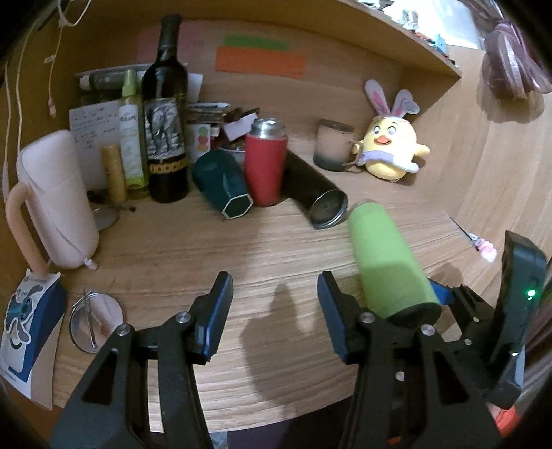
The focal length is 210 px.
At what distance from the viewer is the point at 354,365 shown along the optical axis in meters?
0.14

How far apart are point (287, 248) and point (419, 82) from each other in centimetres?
59.8

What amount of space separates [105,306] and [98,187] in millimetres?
239

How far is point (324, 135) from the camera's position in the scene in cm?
45.6

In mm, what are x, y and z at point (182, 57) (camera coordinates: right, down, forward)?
(-199, -355, 315)

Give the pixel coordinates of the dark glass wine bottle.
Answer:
[166, 114]

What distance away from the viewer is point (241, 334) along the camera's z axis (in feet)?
0.53

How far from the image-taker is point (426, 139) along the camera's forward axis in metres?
0.44

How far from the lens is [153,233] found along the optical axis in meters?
0.25

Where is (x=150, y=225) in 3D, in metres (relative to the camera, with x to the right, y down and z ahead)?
(-0.175, 0.001, 0.260)

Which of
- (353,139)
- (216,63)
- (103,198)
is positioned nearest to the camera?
(103,198)

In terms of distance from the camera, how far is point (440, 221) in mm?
372

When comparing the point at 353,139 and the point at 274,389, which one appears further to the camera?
the point at 353,139

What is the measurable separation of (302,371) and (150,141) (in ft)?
1.05

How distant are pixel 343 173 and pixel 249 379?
0.48 m

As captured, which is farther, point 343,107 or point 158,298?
point 343,107

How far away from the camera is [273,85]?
0.41 meters

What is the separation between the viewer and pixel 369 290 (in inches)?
7.09
